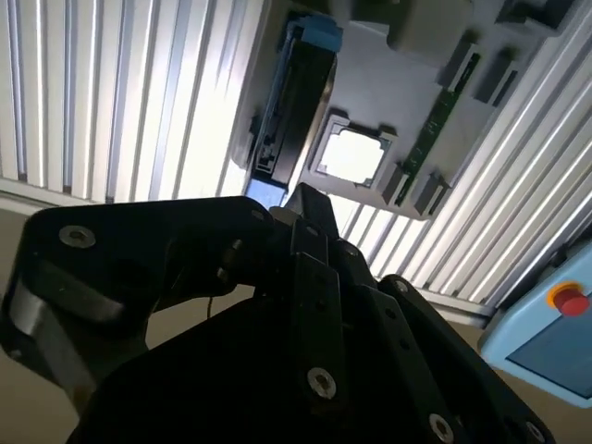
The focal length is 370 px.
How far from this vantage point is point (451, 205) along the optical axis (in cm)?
37.2

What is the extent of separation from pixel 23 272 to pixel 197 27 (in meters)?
0.271

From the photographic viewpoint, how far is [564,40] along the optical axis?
11.59 inches

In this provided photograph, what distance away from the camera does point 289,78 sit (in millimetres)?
163

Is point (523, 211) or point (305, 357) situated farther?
point (523, 211)

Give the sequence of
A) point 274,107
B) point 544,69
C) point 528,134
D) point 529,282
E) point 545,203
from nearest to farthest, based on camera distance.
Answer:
point 274,107 → point 544,69 → point 528,134 → point 545,203 → point 529,282

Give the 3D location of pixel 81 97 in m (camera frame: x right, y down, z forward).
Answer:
(-0.182, -0.105, 0.308)

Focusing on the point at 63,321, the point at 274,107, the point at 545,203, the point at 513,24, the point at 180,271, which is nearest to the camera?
the point at 63,321

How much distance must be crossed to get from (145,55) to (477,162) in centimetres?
31.0

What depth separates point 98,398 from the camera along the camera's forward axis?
54mm

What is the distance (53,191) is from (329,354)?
0.378 metres

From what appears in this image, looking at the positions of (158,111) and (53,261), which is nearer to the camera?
(53,261)

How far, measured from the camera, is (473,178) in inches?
14.03

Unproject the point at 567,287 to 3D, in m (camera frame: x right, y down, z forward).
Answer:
(0.291, 0.070, 0.387)

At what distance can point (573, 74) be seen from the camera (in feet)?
1.012

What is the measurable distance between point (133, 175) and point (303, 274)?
304 mm

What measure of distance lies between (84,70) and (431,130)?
0.292 meters

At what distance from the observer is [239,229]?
10.0cm

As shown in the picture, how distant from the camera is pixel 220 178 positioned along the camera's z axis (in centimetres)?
34.9

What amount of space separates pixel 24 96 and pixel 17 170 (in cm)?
7.5

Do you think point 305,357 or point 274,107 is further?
point 274,107

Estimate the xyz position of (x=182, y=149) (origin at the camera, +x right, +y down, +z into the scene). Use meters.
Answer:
(-0.103, -0.066, 0.333)

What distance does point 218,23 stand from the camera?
0.923ft
